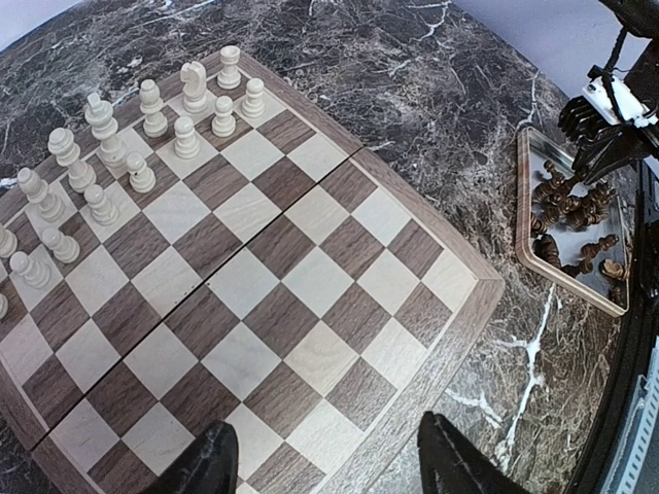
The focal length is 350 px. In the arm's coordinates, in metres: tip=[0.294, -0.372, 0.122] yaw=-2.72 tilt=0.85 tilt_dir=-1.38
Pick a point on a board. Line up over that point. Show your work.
Board: at (282, 293)
Where the gripper would land: (288, 416)
Offset right in the image ≈ -0.004 m
Offset up in the image ≈ 0.065 m
Image right, in the arm's axes = (cos(yaw), sin(yaw)) = (cos(-2.72), sin(-2.72)) = (-0.912, -0.409)
Image up, in the arm's axes = (-sin(yaw), cos(yaw)) = (0.409, -0.912)
Move = offset right × image right + offset up × image up = -0.004 × (-0.912, -0.409) + 0.065 × (0.409, -0.912) = (0.030, -0.058) m
New position = tip + move = (0.294, -0.372) + (0.030, -0.058) = (0.324, -0.430) m
Length of the move = √(0.030² + (-0.058)²) = 0.065 m
Lined up before the move (within 0.02 m)? 0.065 ≥ 0.02, so no
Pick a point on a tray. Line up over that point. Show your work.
Tray: at (536, 148)
Where the gripper would land: (288, 416)
Offset right in the image ≈ 0.270 m
Offset up in the image ≈ 0.241 m
Image right, in the arm's axes = (cos(yaw), sin(yaw)) = (cos(-2.72), sin(-2.72)) = (-0.912, -0.409)
Image up, in the arm's axes = (-sin(yaw), cos(yaw)) = (0.409, -0.912)
Move = offset right × image right + offset up × image up = 0.270 × (-0.912, -0.409) + 0.241 × (0.409, -0.912) = (-0.148, -0.330) m
New position = tip + move = (0.294, -0.372) + (-0.148, -0.330) = (0.146, -0.702) m
Length of the move = √((-0.148)² + (-0.330)²) = 0.362 m
Lined up before the move (within 0.02 m)? 0.362 ≥ 0.02, so no
